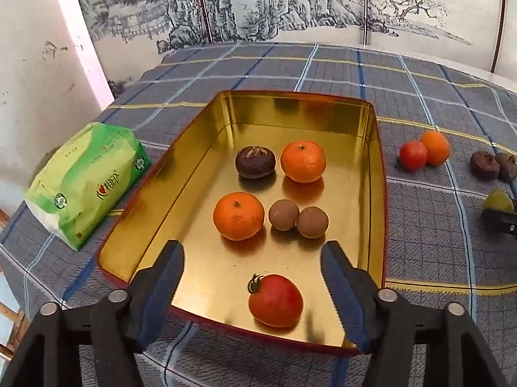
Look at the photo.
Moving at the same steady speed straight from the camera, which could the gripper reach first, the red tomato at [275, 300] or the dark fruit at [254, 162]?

the red tomato

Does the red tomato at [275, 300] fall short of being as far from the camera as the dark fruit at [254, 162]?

yes

